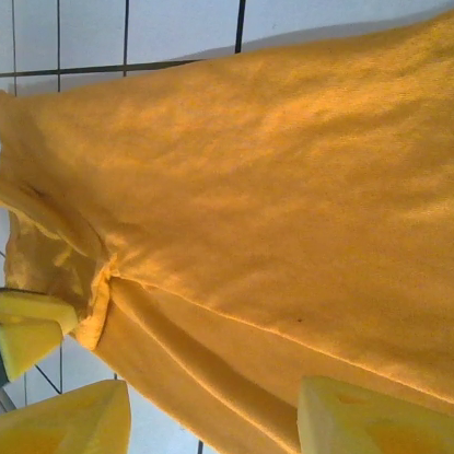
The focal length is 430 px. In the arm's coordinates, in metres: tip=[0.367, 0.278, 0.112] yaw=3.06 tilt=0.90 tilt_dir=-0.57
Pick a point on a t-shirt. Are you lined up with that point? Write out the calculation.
T-shirt: at (347, 171)
Going straight down, the gripper lands at: (406, 318)
Gap right in the picture ~ -0.022 m
Gap up in the picture ~ 0.054 m
Picture right, in the arm's axes = (cos(yaw), sin(yaw)) = (cos(3.06), sin(3.06)) = (-0.997, 0.082)
Picture up, in the arm's axes = (-sin(yaw), cos(yaw)) = (-0.082, -0.997)
Move = gap right * picture right + gap up * picture up = -0.022 * (-0.997, 0.082) + 0.054 * (-0.082, -0.997) = (0.018, -0.056) m
Goal = tip + move = (0.367, 0.278) + (0.018, -0.056) = (0.385, 0.222) m
Length of the move = sqrt(0.018**2 + (-0.056)**2) = 0.059 m
Lined up (within 0.02 m)? 0.059 >= 0.02, so no
